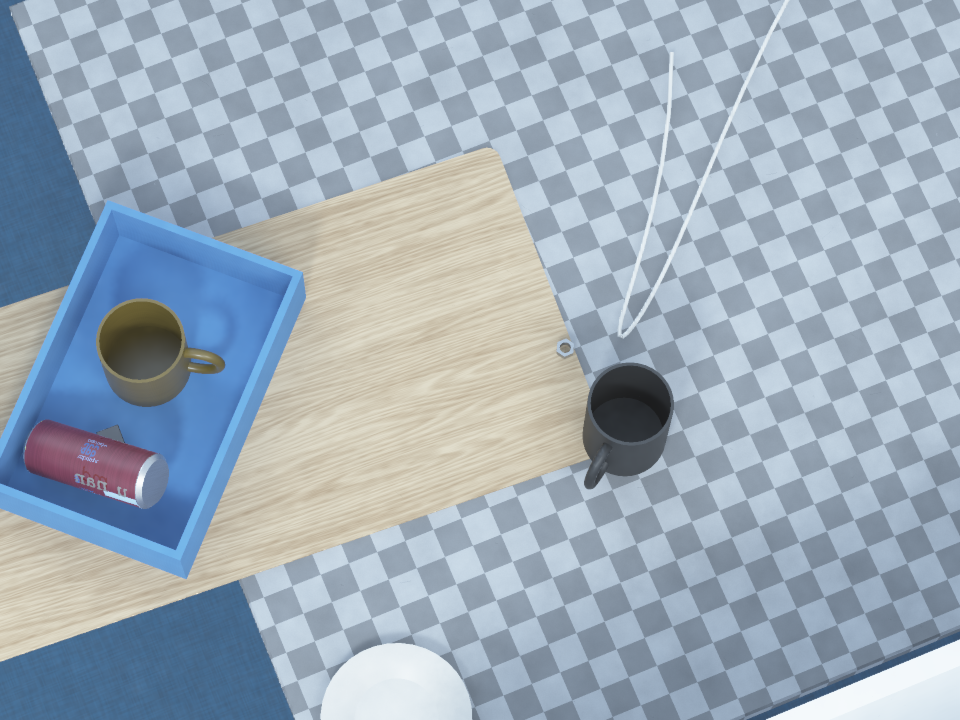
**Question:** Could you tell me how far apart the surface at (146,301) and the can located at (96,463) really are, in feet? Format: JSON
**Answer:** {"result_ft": 0.5}

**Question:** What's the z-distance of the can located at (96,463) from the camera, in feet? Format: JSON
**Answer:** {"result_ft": 9.4}

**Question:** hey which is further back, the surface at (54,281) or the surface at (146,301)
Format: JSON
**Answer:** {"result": "surface at (54,281)"}

